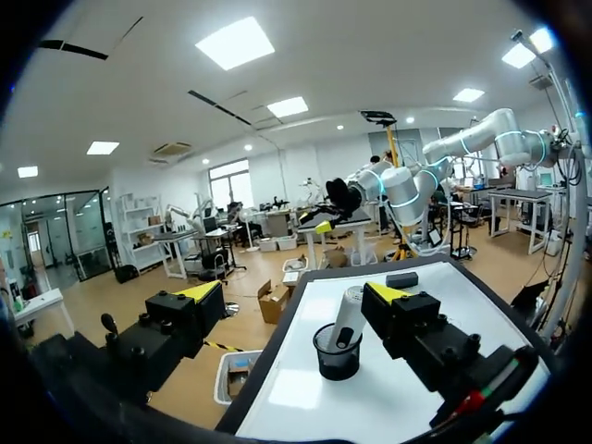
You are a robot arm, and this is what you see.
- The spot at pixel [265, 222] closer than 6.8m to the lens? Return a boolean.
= True
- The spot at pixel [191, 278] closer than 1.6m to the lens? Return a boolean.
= False
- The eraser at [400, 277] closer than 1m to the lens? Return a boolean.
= True
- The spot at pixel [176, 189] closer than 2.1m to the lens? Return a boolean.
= False
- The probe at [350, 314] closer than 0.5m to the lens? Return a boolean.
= True
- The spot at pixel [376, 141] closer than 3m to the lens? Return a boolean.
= False
